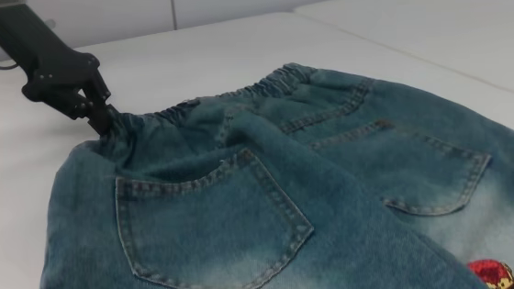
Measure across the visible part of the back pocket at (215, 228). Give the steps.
Actual size ≈ 12.3 cm
Edge pixels: (124, 250), (298, 210)
Apparent size = √((298 − 124)² + (250 − 210)²) = 179 px
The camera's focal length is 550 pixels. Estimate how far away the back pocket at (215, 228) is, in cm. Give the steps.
Distance = focal length × actual size / apparent size = 550 × 12.3 / 179 = 37.8 cm
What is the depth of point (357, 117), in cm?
52.0
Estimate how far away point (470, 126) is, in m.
0.480
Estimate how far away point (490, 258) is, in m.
0.342
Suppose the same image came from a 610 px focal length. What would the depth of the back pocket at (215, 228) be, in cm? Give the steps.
Distance = focal length × actual size / apparent size = 610 × 12.3 / 179 = 41.9 cm
